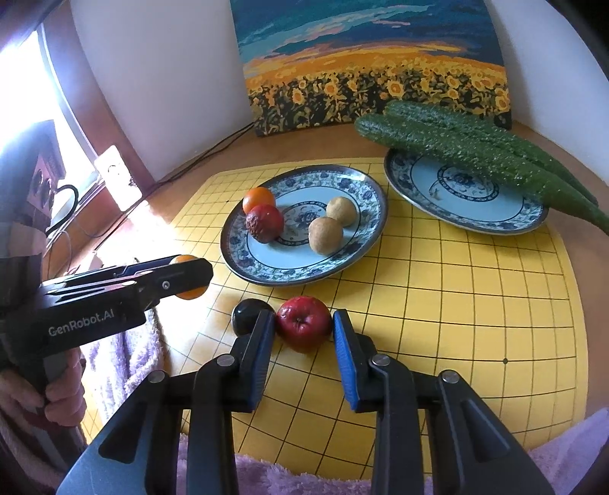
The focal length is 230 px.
Quick one: the point at (307, 309) nearer the lens than the point at (155, 332)? Yes or no? -> Yes.
So how far is the red apple @ (303, 321) from the dark round fruit @ (247, 314)? -> 4.1 cm.
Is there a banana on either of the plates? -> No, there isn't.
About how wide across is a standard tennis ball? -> About 6.7 centimetres
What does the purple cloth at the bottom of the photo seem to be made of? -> It seems to be made of a soft, fluffy fabric.
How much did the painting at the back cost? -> Can't tell from the photo.
Check whether the red apple @ (303, 321) lies at a greater depth than the point at (322, 256). Yes or no? -> No.
Is it the sunflower painting @ (373, 65) or the dark round fruit @ (247, 314) that's farther from the camera? -> The sunflower painting.
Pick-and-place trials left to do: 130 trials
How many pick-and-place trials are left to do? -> 130 trials
